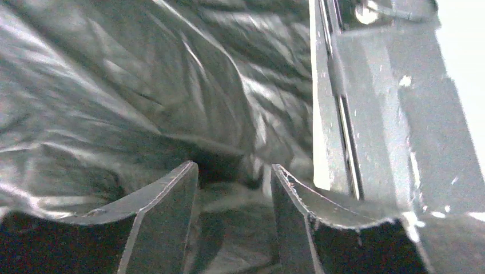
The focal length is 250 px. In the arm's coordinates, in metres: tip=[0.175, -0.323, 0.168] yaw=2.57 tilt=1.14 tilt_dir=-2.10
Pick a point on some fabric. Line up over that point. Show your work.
Fabric: at (114, 85)
Going straight down, the gripper lands at: (249, 186)
Offset right in the image ~ -0.167 m
Offset up in the image ~ 0.122 m
Image right, in the arm's axes = (cos(yaw), sin(yaw)) = (cos(2.57), sin(2.57)) = (-0.841, 0.541)
Image up, in the arm's axes = (-sin(yaw), cos(yaw)) = (-0.541, -0.841)
Move = offset right * image right + offset up * image up = -0.167 * (-0.841, 0.541) + 0.122 * (-0.541, -0.841) = (0.074, -0.193) m
Goal = tip + move = (0.175, -0.323) + (0.074, -0.193) = (0.249, -0.516) m
Length of the move = sqrt(0.074**2 + (-0.193)**2) = 0.207 m
Lined up to begin with (within 0.02 m)? 0.207 >= 0.02, so no
